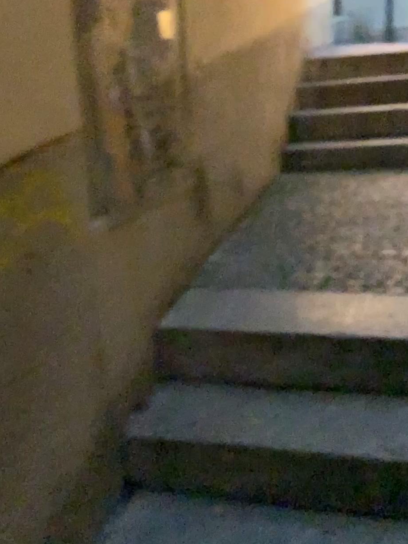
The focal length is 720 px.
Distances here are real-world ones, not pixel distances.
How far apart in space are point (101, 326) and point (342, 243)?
1.28 m

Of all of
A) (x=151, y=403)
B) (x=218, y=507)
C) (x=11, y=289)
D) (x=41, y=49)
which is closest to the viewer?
(x=11, y=289)

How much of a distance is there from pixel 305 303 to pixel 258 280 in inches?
12.0

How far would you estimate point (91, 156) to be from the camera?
192 cm

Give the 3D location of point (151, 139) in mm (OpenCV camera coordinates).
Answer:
(-177, -448, 2432)

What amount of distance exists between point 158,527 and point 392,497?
0.59 meters

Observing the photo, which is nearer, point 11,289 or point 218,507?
point 11,289

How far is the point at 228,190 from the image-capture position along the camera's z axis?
3508 millimetres

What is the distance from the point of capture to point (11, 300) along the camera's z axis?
1517 mm

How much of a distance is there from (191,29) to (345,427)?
5.71 ft

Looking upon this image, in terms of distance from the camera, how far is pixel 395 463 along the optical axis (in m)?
1.79

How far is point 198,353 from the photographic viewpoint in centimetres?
215

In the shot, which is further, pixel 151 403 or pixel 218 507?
pixel 151 403

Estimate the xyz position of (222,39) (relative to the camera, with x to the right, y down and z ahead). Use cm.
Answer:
(9, -111, 342)

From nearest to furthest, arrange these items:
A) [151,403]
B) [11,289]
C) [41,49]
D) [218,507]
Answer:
[11,289] → [41,49] → [218,507] → [151,403]

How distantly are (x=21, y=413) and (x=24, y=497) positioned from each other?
19cm

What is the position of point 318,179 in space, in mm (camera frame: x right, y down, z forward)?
(654, -526, 4121)

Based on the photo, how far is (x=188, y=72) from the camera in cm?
287

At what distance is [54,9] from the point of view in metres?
1.69

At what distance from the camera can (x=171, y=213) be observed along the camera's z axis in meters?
2.68

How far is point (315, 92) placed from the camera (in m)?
4.94

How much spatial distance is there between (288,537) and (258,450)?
219mm

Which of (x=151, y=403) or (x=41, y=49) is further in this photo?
(x=151, y=403)
